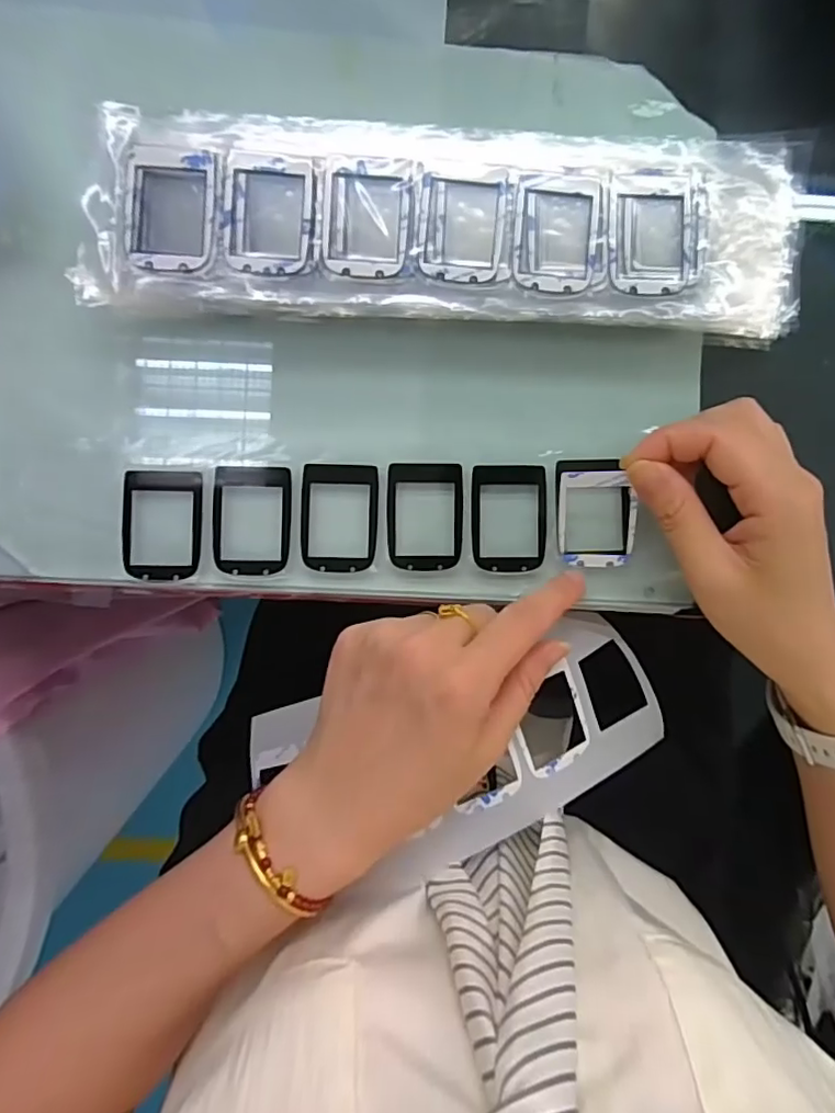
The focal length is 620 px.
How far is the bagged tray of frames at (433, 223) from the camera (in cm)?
28.0
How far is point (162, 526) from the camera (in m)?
0.289
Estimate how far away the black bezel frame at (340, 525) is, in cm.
29.4
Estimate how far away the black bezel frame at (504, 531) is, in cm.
29.9
